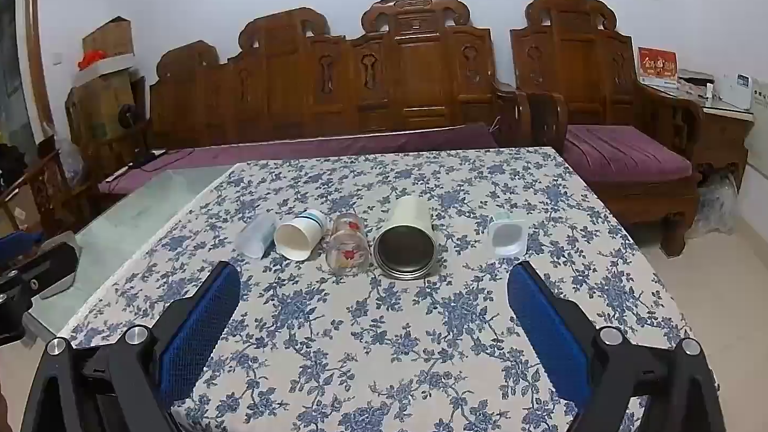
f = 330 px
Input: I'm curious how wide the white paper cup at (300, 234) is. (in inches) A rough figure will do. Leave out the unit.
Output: 3
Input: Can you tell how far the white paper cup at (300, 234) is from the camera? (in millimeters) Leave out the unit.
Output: 523
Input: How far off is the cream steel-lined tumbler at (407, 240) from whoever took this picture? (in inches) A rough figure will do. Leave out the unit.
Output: 19
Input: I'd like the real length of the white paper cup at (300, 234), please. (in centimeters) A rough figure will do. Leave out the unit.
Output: 10
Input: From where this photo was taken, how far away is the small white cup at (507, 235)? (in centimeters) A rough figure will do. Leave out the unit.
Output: 47
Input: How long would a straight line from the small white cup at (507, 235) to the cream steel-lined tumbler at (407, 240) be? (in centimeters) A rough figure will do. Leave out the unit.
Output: 16
